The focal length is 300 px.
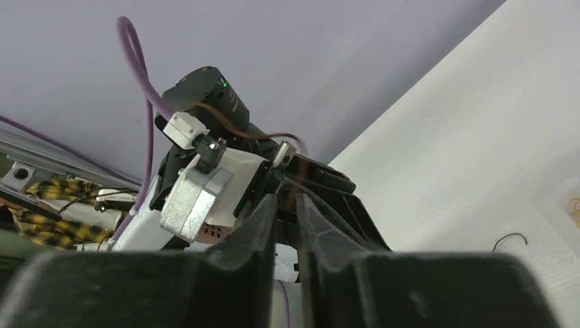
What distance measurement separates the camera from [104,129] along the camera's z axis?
2.041 feet

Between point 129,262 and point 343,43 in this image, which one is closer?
point 129,262

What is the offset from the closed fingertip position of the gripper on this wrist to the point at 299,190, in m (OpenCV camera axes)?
(0.010, 0.001, 0.059)

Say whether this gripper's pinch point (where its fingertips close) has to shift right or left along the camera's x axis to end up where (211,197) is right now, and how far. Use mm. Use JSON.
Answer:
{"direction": "left", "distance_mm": 43}

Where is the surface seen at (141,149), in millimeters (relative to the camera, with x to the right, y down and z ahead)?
(-336, -36, 674)

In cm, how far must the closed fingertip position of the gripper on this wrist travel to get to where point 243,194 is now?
7.4

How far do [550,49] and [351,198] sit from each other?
503 mm

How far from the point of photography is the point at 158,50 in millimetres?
548

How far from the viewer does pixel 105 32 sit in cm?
50.8

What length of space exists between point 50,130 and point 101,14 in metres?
0.273

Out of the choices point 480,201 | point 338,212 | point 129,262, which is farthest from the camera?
point 480,201

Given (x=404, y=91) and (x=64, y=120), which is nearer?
(x=64, y=120)

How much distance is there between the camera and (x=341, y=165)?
2.458ft

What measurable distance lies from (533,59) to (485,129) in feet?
0.470

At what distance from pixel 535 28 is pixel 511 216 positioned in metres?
0.352

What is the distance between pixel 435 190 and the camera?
0.544 m

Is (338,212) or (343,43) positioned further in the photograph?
(343,43)

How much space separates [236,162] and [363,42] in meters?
0.540

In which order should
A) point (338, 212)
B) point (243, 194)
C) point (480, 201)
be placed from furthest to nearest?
1. point (480, 201)
2. point (338, 212)
3. point (243, 194)

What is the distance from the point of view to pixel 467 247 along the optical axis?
0.467 meters

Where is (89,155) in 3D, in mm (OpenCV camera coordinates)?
(-443, -22, 654)

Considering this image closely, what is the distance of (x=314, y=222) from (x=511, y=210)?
0.476 metres

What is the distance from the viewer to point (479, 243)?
45.6cm

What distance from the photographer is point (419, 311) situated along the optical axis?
1.20 inches

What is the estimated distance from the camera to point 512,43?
54.6 cm

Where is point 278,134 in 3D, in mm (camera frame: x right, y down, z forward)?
(-24, -75, 737)

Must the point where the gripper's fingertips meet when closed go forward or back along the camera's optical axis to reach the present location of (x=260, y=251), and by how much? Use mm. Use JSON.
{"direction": "back", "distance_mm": 72}
